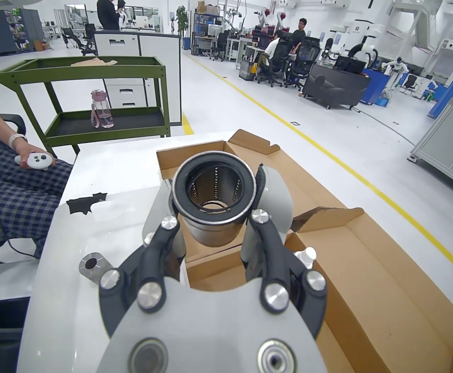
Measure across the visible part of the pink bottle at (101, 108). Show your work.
Real size ~ 10.7 cm
Opposite edges: (91, 111), (109, 107)
Size in the image = sqrt((109 - 91)**2 + (111 - 107)**2) = 18 px
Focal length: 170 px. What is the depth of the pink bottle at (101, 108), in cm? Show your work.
Distance from the camera = focal length * real size / size in the image = 170 * 10.7 / 18 = 101.1 cm
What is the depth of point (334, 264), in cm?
28.6
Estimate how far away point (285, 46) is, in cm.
378.8
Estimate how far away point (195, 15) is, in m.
4.897
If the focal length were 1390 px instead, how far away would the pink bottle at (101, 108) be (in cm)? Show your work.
Distance from the camera = focal length * real size / size in the image = 1390 * 10.7 / 18 = 826.3 cm
